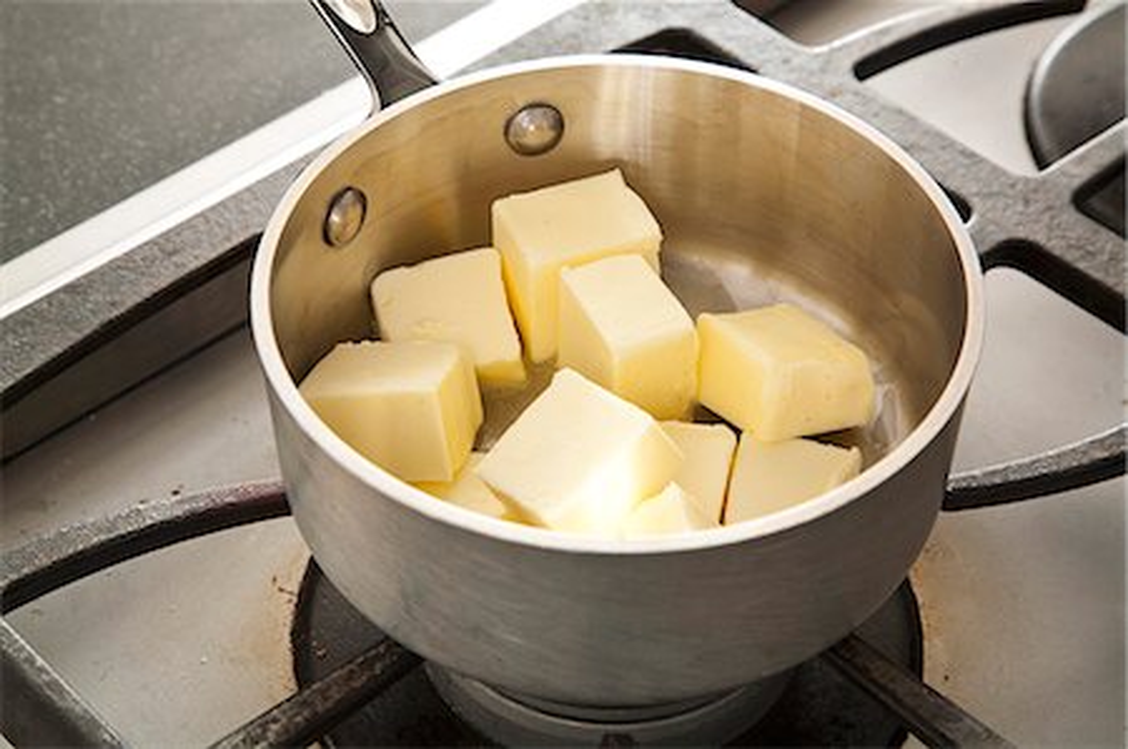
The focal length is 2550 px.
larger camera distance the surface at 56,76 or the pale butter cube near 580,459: The surface at 56,76.
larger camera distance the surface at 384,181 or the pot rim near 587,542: The surface at 384,181.
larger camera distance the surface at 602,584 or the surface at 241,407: The surface at 241,407.
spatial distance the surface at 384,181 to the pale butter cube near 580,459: 4.1 inches.
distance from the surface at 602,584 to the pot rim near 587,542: 0.4 inches.
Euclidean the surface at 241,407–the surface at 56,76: 6.5 inches.
